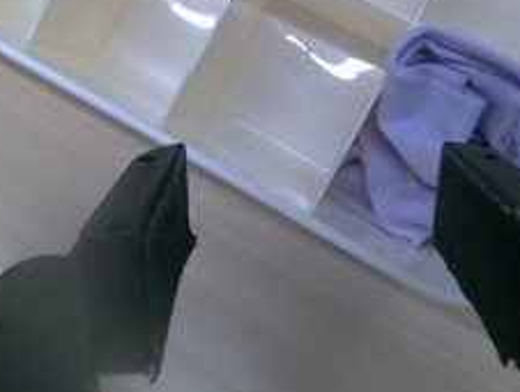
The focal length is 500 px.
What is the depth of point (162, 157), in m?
0.094
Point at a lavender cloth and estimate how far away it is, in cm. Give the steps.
Location: (461, 95)
Opposite edges: (406, 238), (495, 51)
Span in pixels = sqrt((495 - 406)**2 + (238 - 51)**2) = 207 px
Real span ~ 6.6 cm
Distance from the camera = focal length * real span / span in pixels = 500 * 6.6 / 207 = 15.9 cm
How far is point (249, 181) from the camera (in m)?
0.135
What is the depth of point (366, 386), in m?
0.205
